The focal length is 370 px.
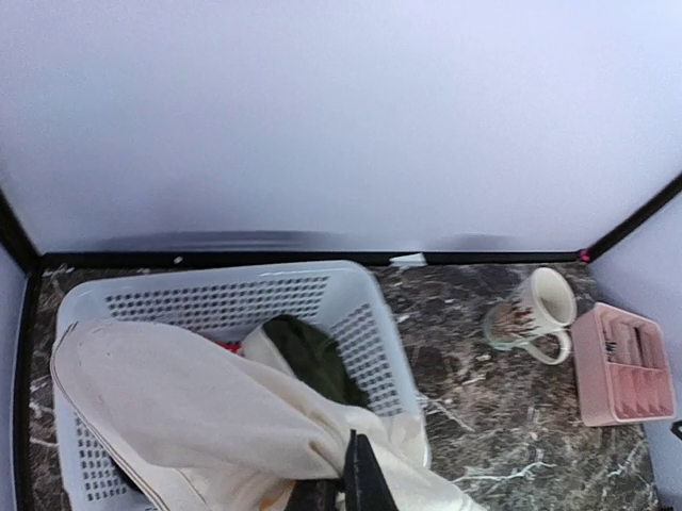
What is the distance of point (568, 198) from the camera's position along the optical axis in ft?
1.844

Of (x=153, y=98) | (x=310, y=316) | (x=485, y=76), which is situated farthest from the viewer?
(x=310, y=316)

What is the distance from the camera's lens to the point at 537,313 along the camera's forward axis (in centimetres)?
44.6

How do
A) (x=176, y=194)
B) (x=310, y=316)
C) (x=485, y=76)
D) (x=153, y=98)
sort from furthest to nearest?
(x=310, y=316) → (x=176, y=194) → (x=485, y=76) → (x=153, y=98)

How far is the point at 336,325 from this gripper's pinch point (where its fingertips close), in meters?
0.365

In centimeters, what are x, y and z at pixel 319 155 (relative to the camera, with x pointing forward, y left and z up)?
(38.9, 1.4, 11.0)

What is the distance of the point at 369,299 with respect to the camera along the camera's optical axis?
0.412 meters

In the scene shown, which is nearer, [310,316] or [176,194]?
[176,194]

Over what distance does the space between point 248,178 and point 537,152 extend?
1.268 feet

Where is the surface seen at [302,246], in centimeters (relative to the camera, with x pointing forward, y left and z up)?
(54.4, 4.4, 1.6)

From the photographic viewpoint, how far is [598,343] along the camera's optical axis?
0.535m

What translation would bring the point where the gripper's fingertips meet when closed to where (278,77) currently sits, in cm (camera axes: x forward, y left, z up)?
(20.1, 4.9, 21.2)

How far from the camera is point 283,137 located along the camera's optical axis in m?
0.358

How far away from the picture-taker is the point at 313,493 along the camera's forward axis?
63 millimetres

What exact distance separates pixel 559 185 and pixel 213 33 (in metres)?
0.554

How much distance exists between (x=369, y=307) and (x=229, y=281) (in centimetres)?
15.8

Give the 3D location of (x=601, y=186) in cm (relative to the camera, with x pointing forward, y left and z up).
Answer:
(54.6, -50.4, 13.1)

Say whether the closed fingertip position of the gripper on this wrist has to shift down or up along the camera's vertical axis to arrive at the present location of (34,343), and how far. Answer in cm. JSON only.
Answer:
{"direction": "down", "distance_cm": 5.7}

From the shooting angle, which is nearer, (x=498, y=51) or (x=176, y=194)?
(x=498, y=51)

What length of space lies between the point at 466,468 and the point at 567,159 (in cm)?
47.8

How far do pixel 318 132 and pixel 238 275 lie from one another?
169mm

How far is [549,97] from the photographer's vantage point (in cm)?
35.1

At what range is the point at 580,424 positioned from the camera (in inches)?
20.54

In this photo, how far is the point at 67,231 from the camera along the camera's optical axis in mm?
399

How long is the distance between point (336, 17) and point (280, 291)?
0.956 feet

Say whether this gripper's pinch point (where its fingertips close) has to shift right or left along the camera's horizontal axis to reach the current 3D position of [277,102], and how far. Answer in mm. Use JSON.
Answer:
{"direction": "left", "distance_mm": 53}

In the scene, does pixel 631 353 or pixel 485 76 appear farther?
pixel 631 353
